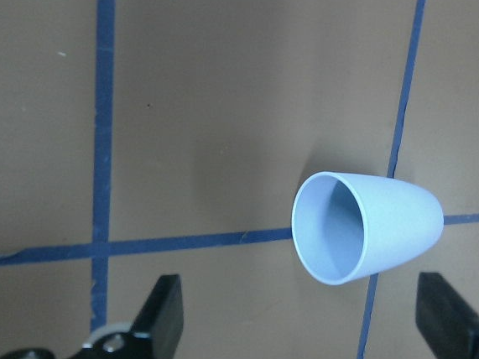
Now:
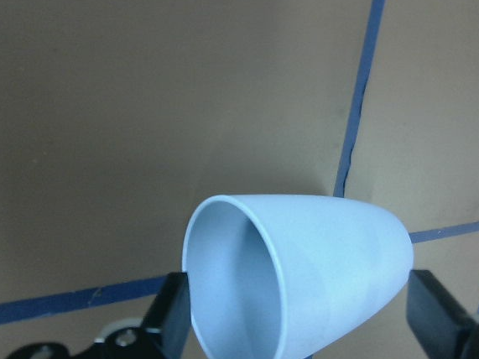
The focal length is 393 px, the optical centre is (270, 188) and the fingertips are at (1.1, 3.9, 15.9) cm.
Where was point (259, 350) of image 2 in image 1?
[341, 265]
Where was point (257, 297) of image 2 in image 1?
[340, 234]
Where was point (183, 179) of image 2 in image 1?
[293, 165]
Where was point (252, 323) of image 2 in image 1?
[335, 249]
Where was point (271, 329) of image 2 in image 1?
[350, 252]
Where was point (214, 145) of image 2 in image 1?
[311, 145]
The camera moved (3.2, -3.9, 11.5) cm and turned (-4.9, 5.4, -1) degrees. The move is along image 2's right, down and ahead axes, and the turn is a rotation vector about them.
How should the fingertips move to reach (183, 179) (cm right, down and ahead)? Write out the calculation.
Match in image 1: (293, 165)
Lens distortion: small
With the camera's turn undone = (293, 165) rotated by (4.9, -5.4, 1) degrees = (257, 131)
Parallax in x = 257 - 183 = 74 px
Pixels from centre = 257 - 270 = -13 px
Depth = (focal length · move right - pixels from centre · move ahead) / parallax = (393 · 3.2 - (-13) · 11.5) / 74 = (1257.6 - (-149.5)) / 74 = 1407.1 / 74 = 19.0 cm
Right of the camera = (x - centre x) · depth / focal length = (183 - 270) · 19.0 / 393 = -4.2 cm
Down from the camera = (y - centre y) · depth / focal length = (179 - 188) · 19.0 / 393 = -0.4 cm
Offset = (right, down, depth) - fingertips = (-4.2, -0.4, 19.0) - (1.1, 3.9, 15.9) = (-5.3, -4.3, 3.1) cm
Would the fingertips close on that exact spot? no
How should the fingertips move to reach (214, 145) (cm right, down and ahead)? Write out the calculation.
Match in image 1: (311, 145)
Lens distortion: small
With the camera's turn undone = (311, 145) rotated by (4.9, -5.4, 1) degrees = (275, 111)
Parallax in x = 275 - 214 = 61 px
Pixels from centre = 275 - 270 = 5 px
Depth = (focal length · move right - pixels from centre · move ahead) / parallax = (393 · 3.2 - 5 · 11.5) / 61 = (1257.6 - 57.5) / 61 = 1200.1 / 61 = 19.7 cm
Right of the camera = (x - centre x) · depth / focal length = (214 - 270) · 19.7 / 393 = -2.8 cm
Down from the camera = (y - centre y) · depth / focal length = (145 - 188) · 19.7 / 393 = -2.2 cm
Offset = (right, down, depth) - fingertips = (-2.8, -2.2, 19.7) - (1.1, 3.9, 15.9) = (-3.9, -6.1, 3.8) cm
Would the fingertips close on that exact spot? no
